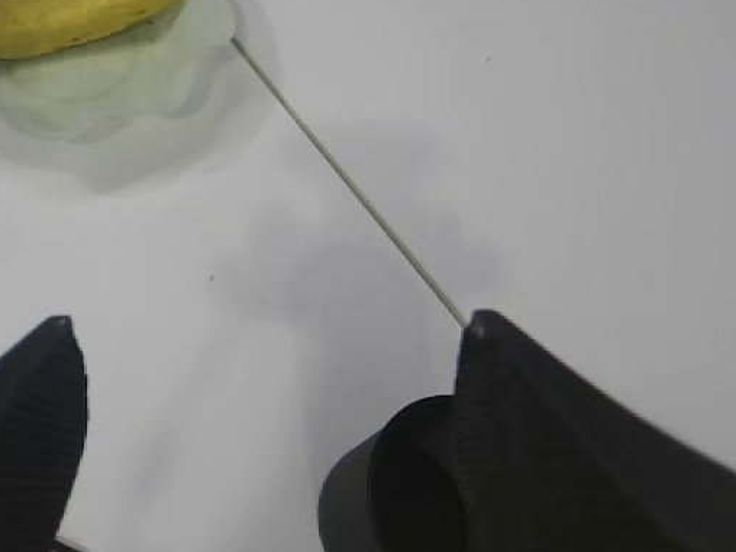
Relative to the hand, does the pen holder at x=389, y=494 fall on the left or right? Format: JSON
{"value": "right"}
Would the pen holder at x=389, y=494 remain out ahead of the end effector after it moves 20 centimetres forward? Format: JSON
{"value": false}
